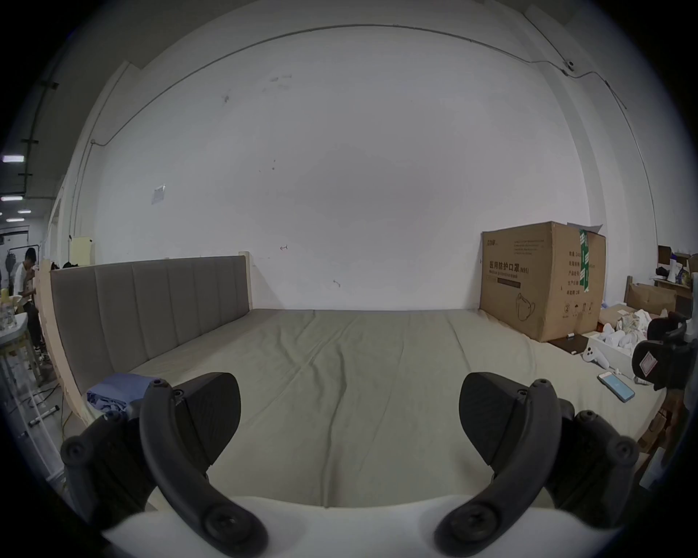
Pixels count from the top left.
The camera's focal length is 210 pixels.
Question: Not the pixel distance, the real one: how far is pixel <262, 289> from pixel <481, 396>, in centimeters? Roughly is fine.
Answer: 138 centimeters

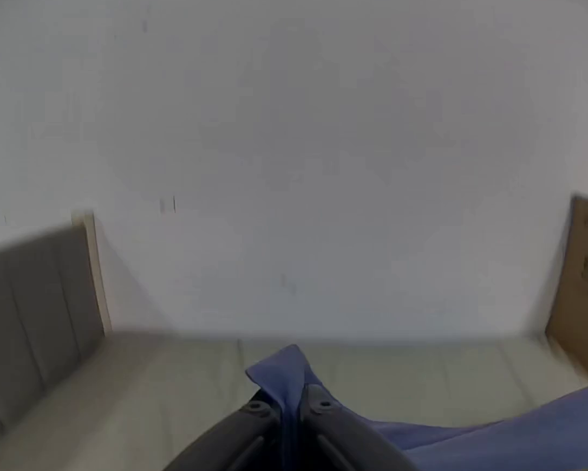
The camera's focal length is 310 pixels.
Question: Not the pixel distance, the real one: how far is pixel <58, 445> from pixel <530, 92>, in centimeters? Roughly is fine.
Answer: 146 centimeters

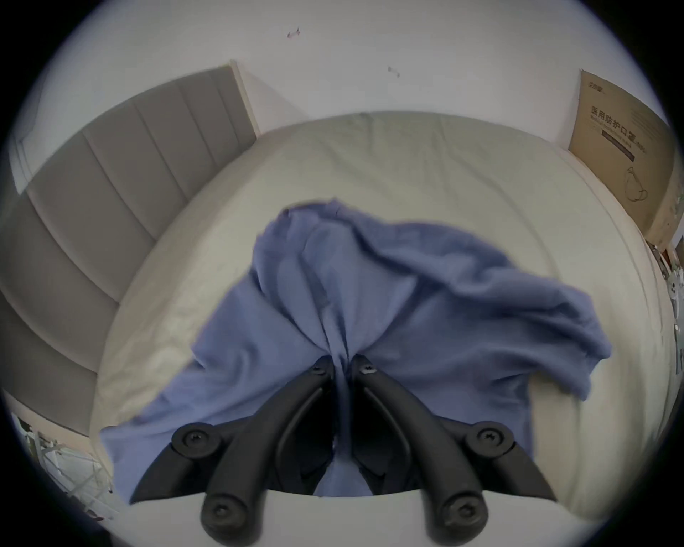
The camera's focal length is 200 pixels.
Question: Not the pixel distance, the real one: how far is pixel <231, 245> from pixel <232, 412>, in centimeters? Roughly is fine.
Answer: 22 centimeters

